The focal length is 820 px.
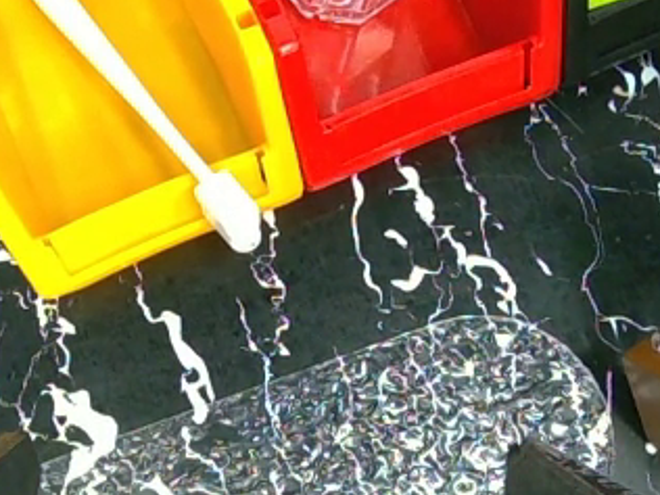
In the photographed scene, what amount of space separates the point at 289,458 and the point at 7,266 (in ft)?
0.503

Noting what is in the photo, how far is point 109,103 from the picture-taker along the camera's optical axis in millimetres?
379

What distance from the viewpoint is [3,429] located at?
1.123 feet

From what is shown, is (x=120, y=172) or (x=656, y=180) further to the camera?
(x=656, y=180)

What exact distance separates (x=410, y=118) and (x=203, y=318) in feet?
0.408

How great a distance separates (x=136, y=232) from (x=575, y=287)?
0.656 feet

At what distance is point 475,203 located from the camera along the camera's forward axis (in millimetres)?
388

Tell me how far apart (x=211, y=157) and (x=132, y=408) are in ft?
0.390

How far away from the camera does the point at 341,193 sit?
0.382 meters

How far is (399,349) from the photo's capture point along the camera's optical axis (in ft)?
1.208

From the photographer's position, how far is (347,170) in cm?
35.4

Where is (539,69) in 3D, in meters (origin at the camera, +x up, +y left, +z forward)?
(0.074, -0.088, 0.362)

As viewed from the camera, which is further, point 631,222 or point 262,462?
point 631,222

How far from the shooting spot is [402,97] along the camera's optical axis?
0.346m

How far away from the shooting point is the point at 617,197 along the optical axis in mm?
395

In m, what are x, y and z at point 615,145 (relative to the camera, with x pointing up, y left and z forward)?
(0.047, -0.134, 0.401)

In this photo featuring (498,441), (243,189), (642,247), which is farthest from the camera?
(642,247)

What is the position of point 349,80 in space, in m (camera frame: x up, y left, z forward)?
(0.077, -0.008, 0.393)

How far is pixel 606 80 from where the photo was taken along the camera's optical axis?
408mm

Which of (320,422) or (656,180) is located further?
(656,180)

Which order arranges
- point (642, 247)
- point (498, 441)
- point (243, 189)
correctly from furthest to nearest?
point (642, 247)
point (498, 441)
point (243, 189)

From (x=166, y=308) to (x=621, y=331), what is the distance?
0.208 m

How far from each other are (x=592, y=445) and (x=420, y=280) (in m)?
0.107
